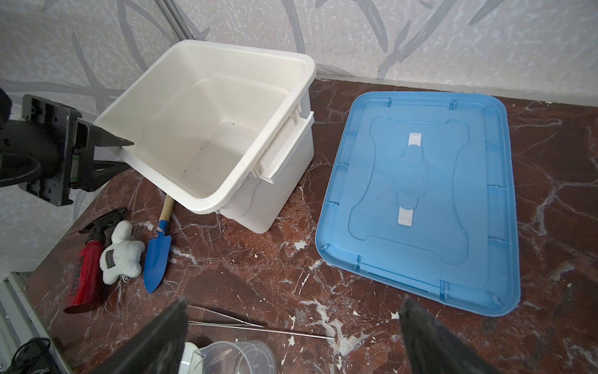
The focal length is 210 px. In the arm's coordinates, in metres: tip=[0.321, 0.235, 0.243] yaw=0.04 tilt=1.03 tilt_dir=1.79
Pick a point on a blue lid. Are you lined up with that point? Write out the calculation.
Blue lid: pixel (418, 223)
Going straight down, the gripper lands at: (337, 318)
Error right in the image ≈ 0.132 m
Error up in the image ≈ 0.111 m
Image right, in the arm's axes = (cos(yaw), sin(yaw)) = (cos(0.04), sin(0.04)) = (0.999, 0.040)
Image up, in the arm's axes = (-sin(yaw), cos(yaw)) = (-0.040, 0.999)
Move = error right · image right + error up · image up = 0.132 · (0.999, 0.040) + 0.111 · (-0.040, 0.999) = (0.127, 0.116) m
Target = tip + move = (0.321, 0.235) + (0.127, 0.116) = (0.448, 0.351) m
Distance to move = √(0.127² + 0.116²) = 0.172 m
Lined up (within 0.02 m)? 0.172 ≥ 0.02, so no
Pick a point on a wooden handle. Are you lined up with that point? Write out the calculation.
Wooden handle: pixel (167, 209)
Going straight down, the gripper lands at: (337, 318)
Error right in the image ≈ -0.323 m
Error up in the image ≈ 0.185 m
Image right, in the arm's axes = (cos(yaw), sin(yaw)) = (cos(0.04), sin(0.04)) = (0.999, 0.040)
Image up, in the arm's axes = (-sin(yaw), cos(yaw)) = (-0.040, 0.999)
Move = error right · image right + error up · image up = -0.323 · (0.999, 0.040) + 0.185 · (-0.040, 0.999) = (-0.330, 0.172) m
Target = tip + move = (0.321, 0.235) + (-0.330, 0.172) = (-0.009, 0.407) m
Distance to move = √((-0.330)² + 0.172²) = 0.372 m
Lined up (within 0.02 m)? 0.372 ≥ 0.02, so no
